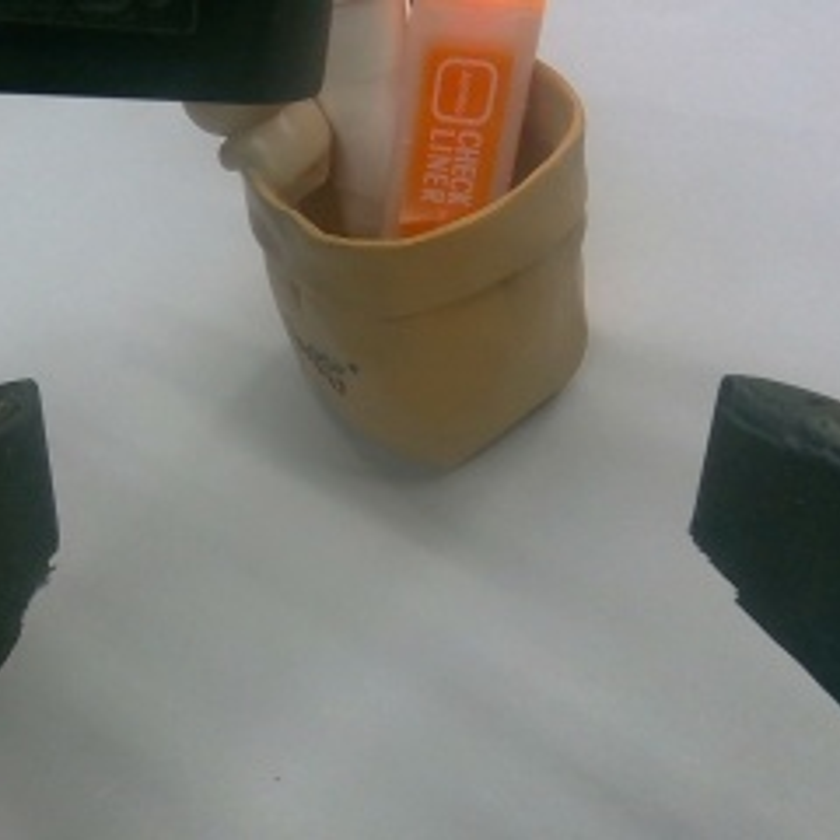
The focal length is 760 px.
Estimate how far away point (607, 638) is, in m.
0.162
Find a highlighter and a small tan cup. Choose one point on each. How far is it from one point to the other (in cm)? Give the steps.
Highlighter: at (467, 36), depth: about 14.8 cm
Small tan cup: at (439, 327), depth: about 15.4 cm
Gap across the image: about 5.6 cm
Depth gap = 15.4 - 14.8 = 0.6 cm
Total distance = sqrt(gap across the image^2 + depth gap^2) = sqrt(5.6^2 + 0.6^2) = 5.6 cm
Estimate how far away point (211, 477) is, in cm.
21.4
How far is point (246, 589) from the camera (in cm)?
19.0
